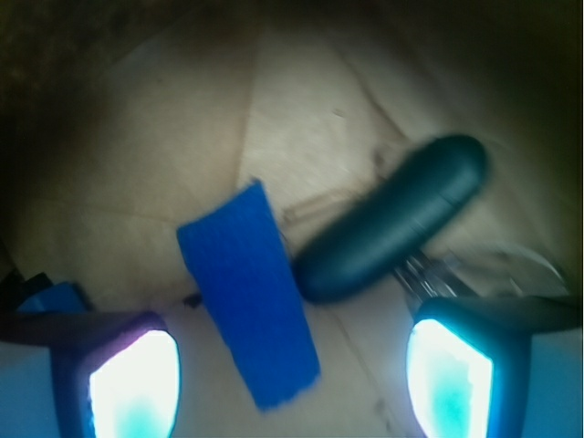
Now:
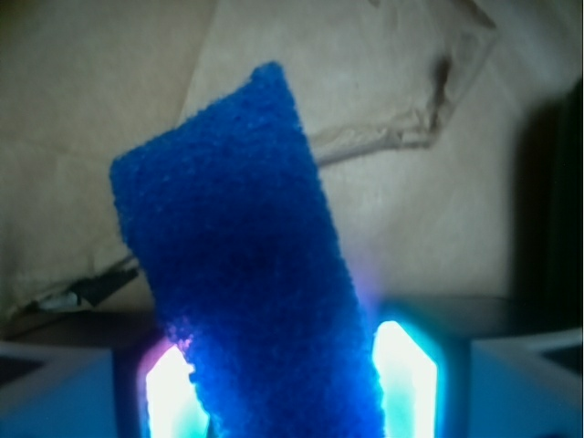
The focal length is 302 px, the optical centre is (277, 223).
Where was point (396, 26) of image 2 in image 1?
[353, 130]
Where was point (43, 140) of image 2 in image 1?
[148, 213]
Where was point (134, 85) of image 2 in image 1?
[203, 176]
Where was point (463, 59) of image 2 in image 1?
[392, 147]
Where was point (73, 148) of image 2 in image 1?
[169, 217]
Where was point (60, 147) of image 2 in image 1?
[160, 216]
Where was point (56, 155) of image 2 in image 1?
[158, 222]
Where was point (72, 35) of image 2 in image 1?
[154, 144]
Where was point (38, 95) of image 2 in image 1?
[138, 184]
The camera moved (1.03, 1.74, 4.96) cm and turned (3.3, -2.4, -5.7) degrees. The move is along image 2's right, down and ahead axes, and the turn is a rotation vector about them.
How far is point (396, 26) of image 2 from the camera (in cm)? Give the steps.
In image 1: (353, 130)
Lens distortion: too large to triangulate
Estimated depth ≈ 6.2 cm
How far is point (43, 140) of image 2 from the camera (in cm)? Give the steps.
In image 1: (148, 213)
Lens distortion: too large to triangulate
Estimated depth ≈ 6.6 cm
